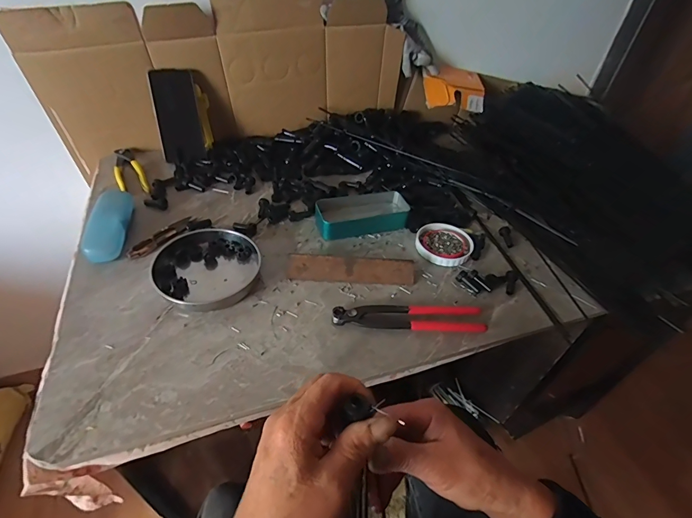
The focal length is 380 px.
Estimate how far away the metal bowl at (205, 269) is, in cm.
51.5
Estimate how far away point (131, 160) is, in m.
0.681
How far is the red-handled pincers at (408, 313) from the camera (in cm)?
48.9
